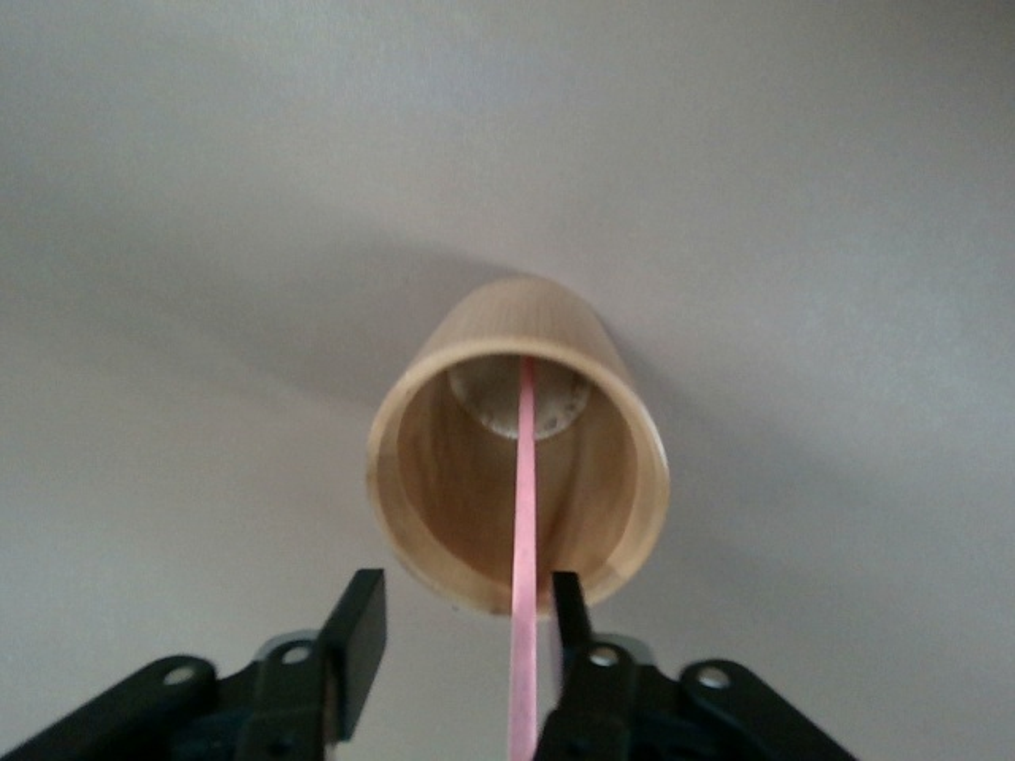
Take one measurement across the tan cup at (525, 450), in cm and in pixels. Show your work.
Physical span: about 7.6 cm
Endpoints: (383, 522), (637, 395)
Span in pixels = sqrt((637 - 383)^2 + (522 - 395)^2) = 284 px
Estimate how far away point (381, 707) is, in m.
0.345
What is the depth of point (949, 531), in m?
0.301
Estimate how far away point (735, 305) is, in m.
0.273
